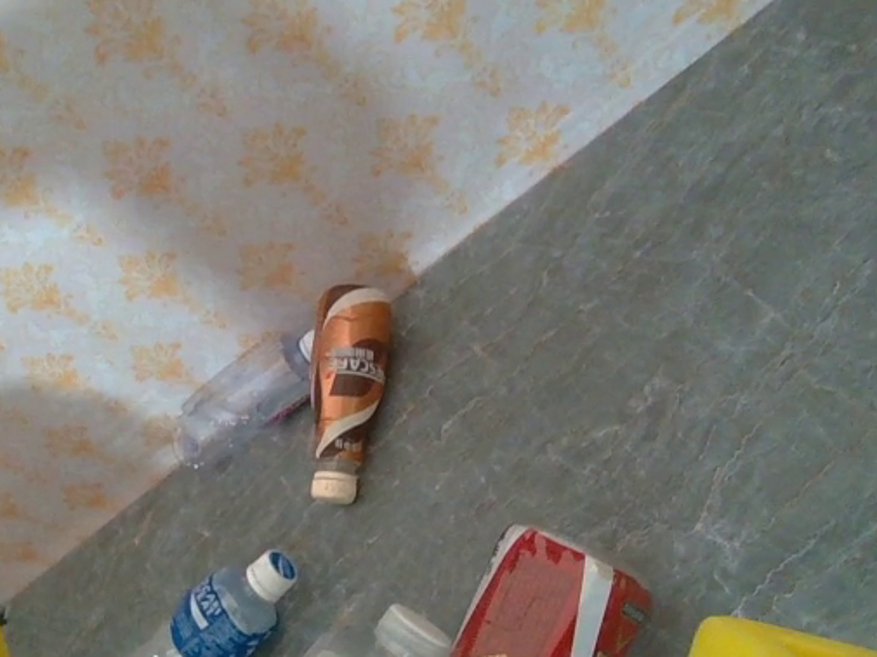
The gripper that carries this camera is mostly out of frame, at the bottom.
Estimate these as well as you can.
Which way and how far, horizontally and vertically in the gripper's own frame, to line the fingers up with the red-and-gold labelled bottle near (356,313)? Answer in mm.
It's 8mm to the right and 98mm down.

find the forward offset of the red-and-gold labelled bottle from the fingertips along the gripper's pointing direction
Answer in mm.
419mm from the fingertips.

